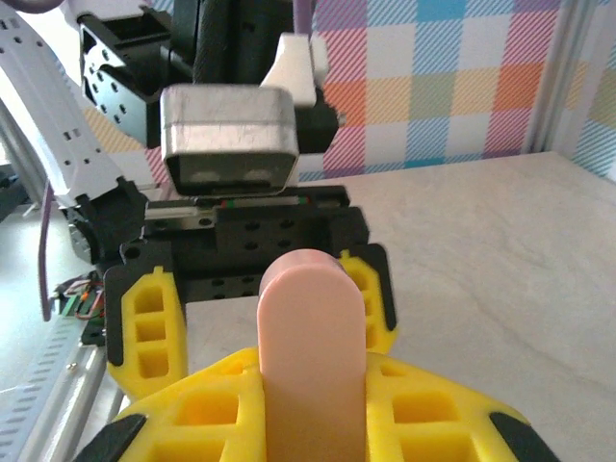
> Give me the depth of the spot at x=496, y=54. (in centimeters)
roughly 70.3 cm
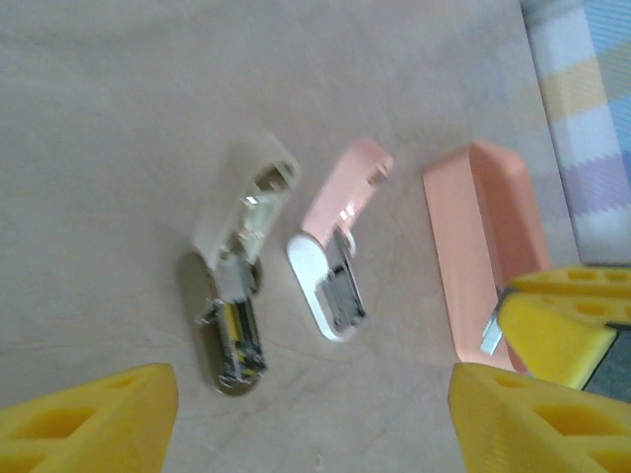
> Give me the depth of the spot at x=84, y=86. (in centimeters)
roughly 15.6 cm
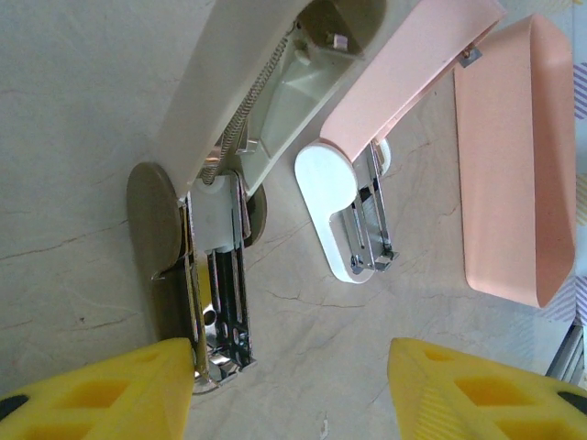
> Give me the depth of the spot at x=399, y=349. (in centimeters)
roughly 8.4 cm
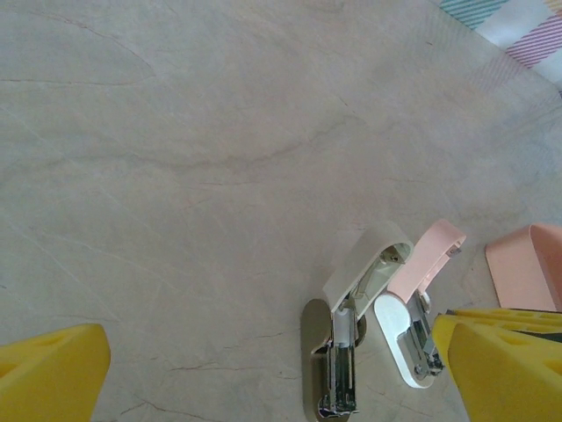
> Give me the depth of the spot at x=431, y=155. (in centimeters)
roughly 34.0 cm
